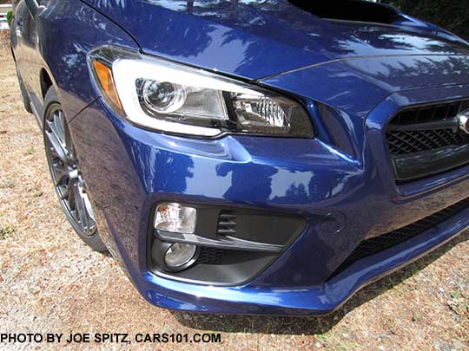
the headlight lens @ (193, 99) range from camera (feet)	4
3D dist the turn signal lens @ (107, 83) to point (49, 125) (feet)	2
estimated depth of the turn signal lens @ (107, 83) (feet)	4
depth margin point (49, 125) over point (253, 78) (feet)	2
